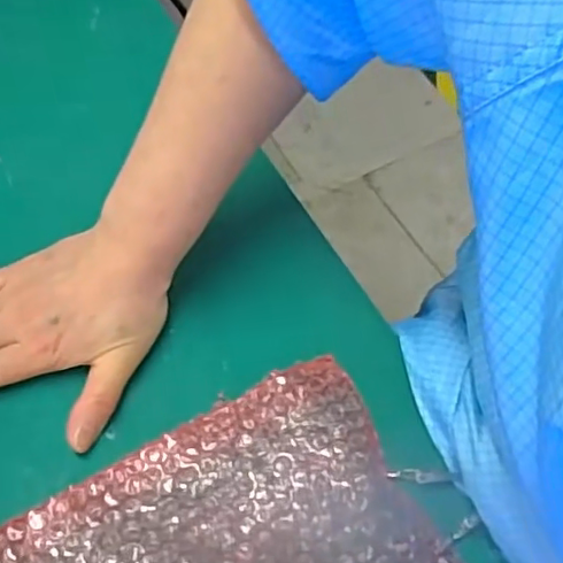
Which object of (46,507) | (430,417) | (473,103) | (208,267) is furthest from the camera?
(208,267)

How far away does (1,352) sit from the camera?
0.355 meters

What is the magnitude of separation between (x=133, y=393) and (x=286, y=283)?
0.382 ft

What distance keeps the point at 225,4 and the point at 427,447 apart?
0.245 m

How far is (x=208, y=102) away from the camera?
33.2cm

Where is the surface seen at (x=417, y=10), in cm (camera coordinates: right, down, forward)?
(5.1, -10.1, 26.6)

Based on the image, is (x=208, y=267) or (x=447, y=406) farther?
(x=208, y=267)

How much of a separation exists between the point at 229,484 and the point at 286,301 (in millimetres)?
122

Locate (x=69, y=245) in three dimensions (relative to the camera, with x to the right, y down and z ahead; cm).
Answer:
(-12.3, -2.1, 37.8)

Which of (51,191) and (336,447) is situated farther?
(51,191)

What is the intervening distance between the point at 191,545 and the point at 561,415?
0.666ft

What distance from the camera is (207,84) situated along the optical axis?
0.329 meters

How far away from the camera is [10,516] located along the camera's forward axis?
328 mm

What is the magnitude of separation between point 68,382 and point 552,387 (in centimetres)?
26.2

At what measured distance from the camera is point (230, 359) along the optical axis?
0.393 metres

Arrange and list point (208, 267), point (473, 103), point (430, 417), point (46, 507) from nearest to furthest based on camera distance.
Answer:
1. point (473, 103)
2. point (46, 507)
3. point (430, 417)
4. point (208, 267)

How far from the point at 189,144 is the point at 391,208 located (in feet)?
4.047

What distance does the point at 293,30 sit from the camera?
30.9 cm

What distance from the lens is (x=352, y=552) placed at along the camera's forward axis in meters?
0.323

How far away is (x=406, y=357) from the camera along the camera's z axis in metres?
0.394

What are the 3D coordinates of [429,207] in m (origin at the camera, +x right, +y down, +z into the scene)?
(0.328, -0.162, 1.543)

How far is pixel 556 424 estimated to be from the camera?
201mm
